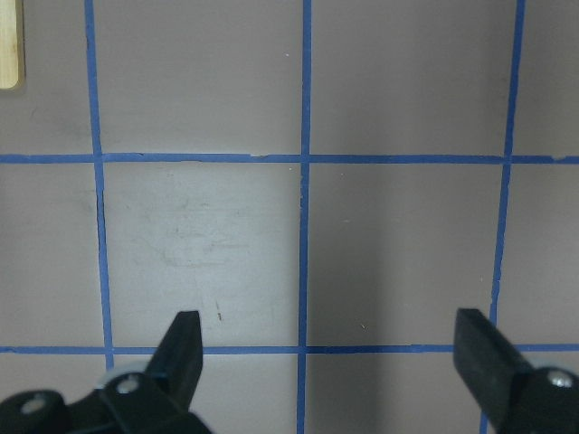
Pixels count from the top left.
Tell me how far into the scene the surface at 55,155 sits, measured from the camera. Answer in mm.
The camera is 484 millimeters from the surface at 55,155.

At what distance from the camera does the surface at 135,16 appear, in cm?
46.2 centimeters.

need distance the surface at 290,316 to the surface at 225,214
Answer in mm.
Best guess: 149 millimeters.

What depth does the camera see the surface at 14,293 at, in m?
Around 0.509 meters.

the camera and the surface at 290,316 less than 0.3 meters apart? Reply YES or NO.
NO

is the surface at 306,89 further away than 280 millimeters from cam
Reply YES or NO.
YES

